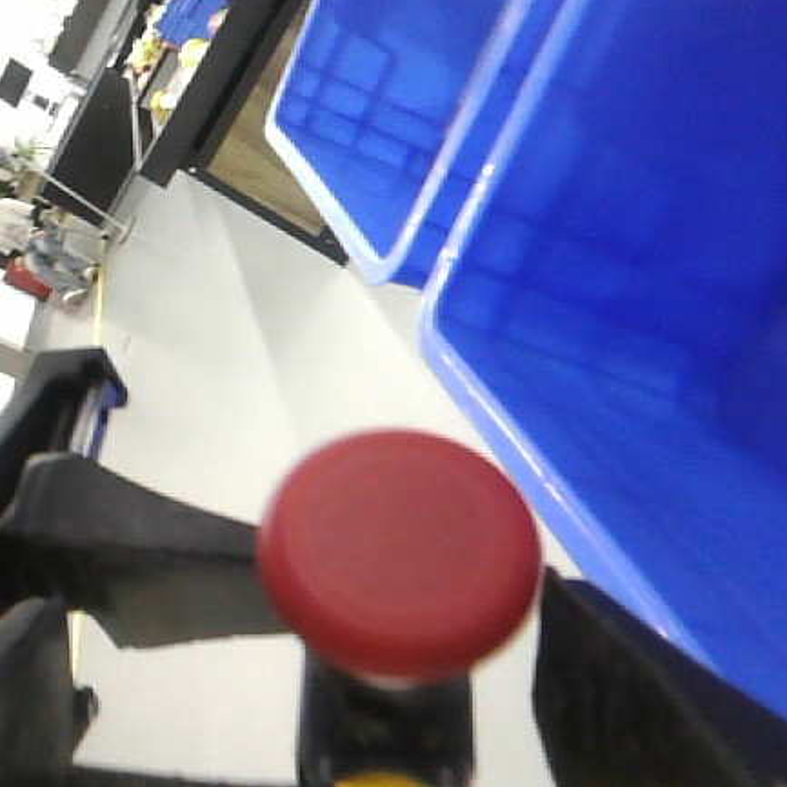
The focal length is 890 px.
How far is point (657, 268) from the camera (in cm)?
40.8
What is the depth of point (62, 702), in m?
0.11
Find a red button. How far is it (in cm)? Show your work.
Location: (402, 553)
Endpoints: (305, 459), (494, 648)
Size in the image = sqrt((494 - 305)**2 + (648 - 459)**2) = 267 px
Physical size ~ 3.6 cm
Distance = focal length * physical size / size in the image = 890 * 3.6 / 267 = 12.0 cm
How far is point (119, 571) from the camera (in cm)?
17.7
